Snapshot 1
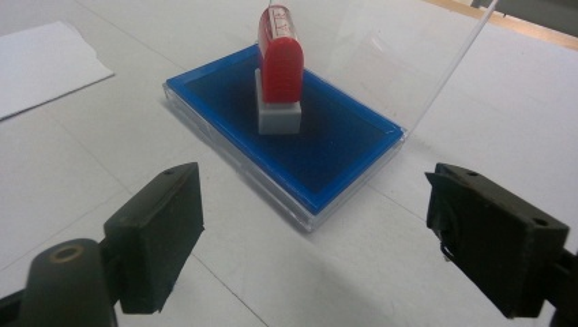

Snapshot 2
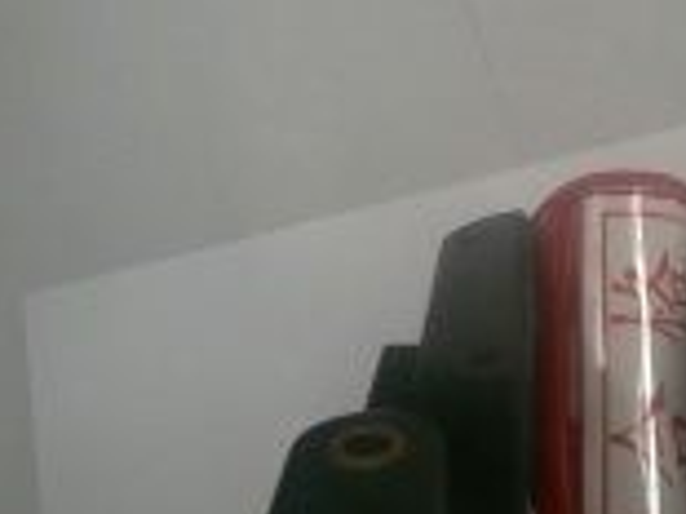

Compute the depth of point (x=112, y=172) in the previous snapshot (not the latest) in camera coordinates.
approx. 16.4 cm
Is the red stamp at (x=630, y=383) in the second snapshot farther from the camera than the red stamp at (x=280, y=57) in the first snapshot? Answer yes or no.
no
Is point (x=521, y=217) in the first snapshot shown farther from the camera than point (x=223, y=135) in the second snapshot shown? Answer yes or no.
no
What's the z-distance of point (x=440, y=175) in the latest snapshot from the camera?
approx. 17.2 cm
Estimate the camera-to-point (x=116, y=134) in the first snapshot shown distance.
approx. 18.2 cm
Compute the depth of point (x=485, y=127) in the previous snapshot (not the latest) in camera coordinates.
approx. 21.8 cm
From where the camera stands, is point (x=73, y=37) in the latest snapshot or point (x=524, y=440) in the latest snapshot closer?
point (x=524, y=440) in the latest snapshot
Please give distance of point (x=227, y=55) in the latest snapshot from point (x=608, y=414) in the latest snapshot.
approx. 12.4 cm
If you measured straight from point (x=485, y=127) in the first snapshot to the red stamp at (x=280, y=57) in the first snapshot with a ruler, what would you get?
approx. 17.1 cm
